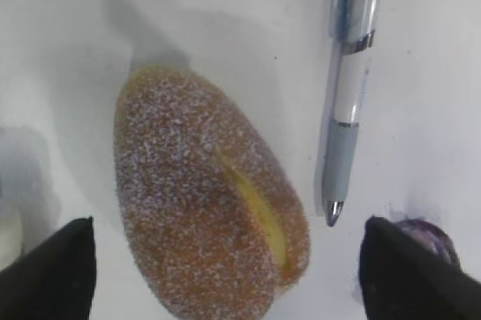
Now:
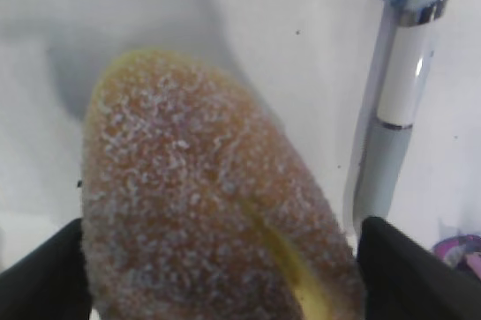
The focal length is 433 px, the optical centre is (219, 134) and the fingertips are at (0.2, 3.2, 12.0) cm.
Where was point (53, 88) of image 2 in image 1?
[105, 94]
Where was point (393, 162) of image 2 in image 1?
[347, 152]
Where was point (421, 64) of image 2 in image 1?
[360, 80]
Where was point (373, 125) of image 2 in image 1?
[332, 127]
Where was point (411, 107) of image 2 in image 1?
[356, 110]
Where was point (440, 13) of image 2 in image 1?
[371, 45]
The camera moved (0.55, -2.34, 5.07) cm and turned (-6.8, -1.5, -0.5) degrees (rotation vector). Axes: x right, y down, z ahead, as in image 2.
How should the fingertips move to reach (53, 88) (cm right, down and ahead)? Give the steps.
In image 1: (105, 94)
Lens distortion: small
Without the rotation = (105, 94) rotated by (6.8, 1.5, 0.5) degrees = (116, 41)
Shift in x = 116 - 53 = 63 px
Pixels from centre = 116 - 219 = -103 px
Depth = (focal length * move right - pixels from centre * move ahead) / shift = (433 * 0.55 - (-103) * 5.07) / 63 = (238.15 - (-522.21)) / 63 = 760.36 / 63 = 12.1 cm
Right of the camera = (x - centre x) * depth / focal length = (53 - 219) * 12.1 / 433 = -4.6 cm
Down from the camera = (y - centre y) * depth / focal length = (88 - 134) * 12.1 / 433 = -1.3 cm
Offset = (right, down, depth) - fingertips = (-4.6, -1.3, 12.1) - (0.2, 3.2, 12.0) = (-4.8, -4.5, 0.1) cm
Would closing now pinch that exact spot? no
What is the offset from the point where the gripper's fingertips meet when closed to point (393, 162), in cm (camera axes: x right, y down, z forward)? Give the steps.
In image 1: (347, 152)
Lens distortion: small
Without the rotation = (347, 152) rotated by (6.8, 1.5, 0.5) degrees = (360, 102)
Shift in y = 102 - 162 = -60 px
Pixels from centre = 102 - 134 = -32 px
Depth = (focal length * move down - pixels from centre * move ahead) / shift = (433 * (-2.34) - (-32) * 5.07) / (-60) = (-1013.22 - (-162.24)) / (-60) = -850.98 / (-60) = 14.2 cm
Right of the camera = (x - centre x) * depth / focal length = (393 - 219) * 14.2 / 433 = 5.7 cm
Down from the camera = (y - centre y) * depth / focal length = (162 - 134) * 14.2 / 433 = 0.9 cm
Offset = (right, down, depth) - fingertips = (5.7, 0.9, 14.2) - (0.2, 3.2, 12.0) = (5.5, -2.3, 2.2) cm
Would closing now pinch that exact spot? no
